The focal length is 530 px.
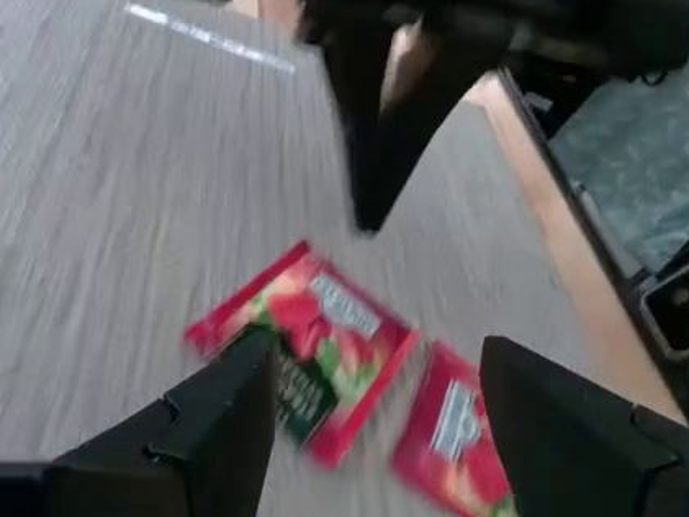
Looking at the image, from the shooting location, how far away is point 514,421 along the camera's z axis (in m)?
0.091

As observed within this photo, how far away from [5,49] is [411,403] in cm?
23.2

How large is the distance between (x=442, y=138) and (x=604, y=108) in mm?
2524

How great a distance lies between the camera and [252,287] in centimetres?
20.7

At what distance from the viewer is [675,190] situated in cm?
225.9

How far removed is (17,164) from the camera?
0.197 metres

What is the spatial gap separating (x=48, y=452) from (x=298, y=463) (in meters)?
0.073

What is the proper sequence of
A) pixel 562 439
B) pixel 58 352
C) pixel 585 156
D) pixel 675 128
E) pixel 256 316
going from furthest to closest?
pixel 585 156
pixel 675 128
pixel 256 316
pixel 58 352
pixel 562 439

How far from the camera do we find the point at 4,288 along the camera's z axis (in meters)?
0.165

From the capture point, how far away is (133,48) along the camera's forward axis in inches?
10.82

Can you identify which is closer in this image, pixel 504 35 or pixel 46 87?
pixel 504 35

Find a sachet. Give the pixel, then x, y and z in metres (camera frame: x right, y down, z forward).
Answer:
(305, 350), at (-0.015, 0.034, 0.196)

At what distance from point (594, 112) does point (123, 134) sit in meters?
2.729

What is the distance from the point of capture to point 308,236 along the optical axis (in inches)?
9.55

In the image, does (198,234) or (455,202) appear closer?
(198,234)

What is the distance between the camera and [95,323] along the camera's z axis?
172 mm

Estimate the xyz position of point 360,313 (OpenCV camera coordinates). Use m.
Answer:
(0.007, 0.023, 0.222)

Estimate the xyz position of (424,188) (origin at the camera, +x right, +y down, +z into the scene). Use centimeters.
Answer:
(4.7, -4.1, 31.2)
